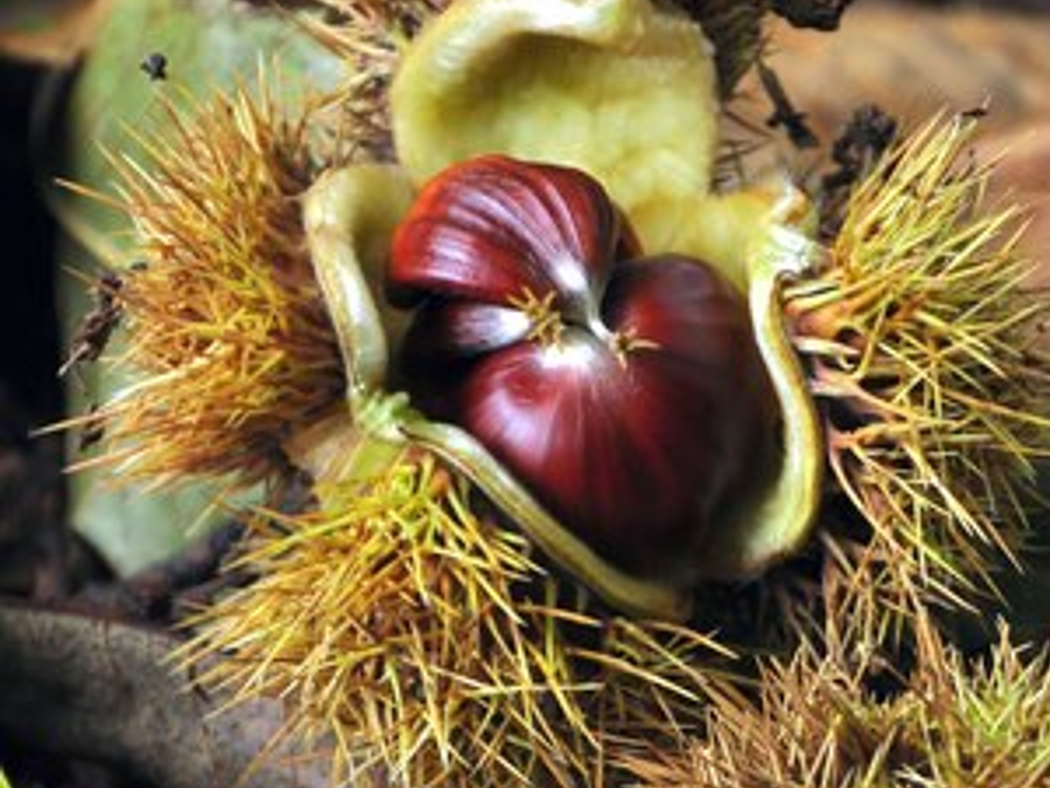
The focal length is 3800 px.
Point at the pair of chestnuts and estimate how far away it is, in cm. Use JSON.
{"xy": [579, 355], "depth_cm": 27.5}
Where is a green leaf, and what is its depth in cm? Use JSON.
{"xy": [96, 208], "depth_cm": 32.2}
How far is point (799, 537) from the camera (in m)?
0.28
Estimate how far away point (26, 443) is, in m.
0.33
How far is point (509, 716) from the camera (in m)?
0.27
